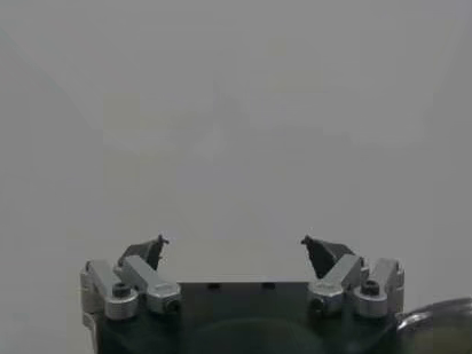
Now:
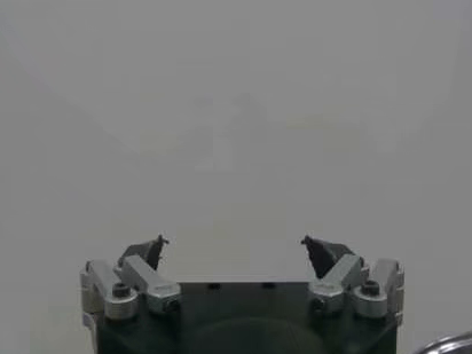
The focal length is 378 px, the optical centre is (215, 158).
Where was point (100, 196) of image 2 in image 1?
[79, 182]
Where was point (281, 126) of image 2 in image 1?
[258, 111]
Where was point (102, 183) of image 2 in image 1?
[81, 170]
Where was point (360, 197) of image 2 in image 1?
[335, 180]
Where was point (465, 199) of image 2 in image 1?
[436, 181]
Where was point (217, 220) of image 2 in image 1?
[196, 204]
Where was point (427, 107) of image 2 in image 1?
[400, 91]
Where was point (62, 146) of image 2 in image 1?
[40, 133]
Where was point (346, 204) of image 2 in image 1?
[322, 187]
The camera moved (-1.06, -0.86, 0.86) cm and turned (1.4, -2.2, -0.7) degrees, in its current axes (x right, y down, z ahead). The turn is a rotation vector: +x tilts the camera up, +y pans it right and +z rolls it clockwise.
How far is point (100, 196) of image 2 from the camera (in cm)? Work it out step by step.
Same point in image 1: (79, 182)
Lens distortion: small
Without the rotation = (79, 182) rotated by (-1.4, 2.2, 0.7) degrees = (95, 189)
Shift in y = 189 - 196 = -7 px, too small to triangulate
Depth ~ 58.0 cm
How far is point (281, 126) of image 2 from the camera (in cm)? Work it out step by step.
Same point in image 1: (258, 111)
Lens distortion: small
Without the rotation = (258, 111) rotated by (-1.4, 2.2, 0.7) degrees = (273, 121)
Shift in x = 273 - 281 = -8 px, too small to triangulate
Depth ~ 57.6 cm
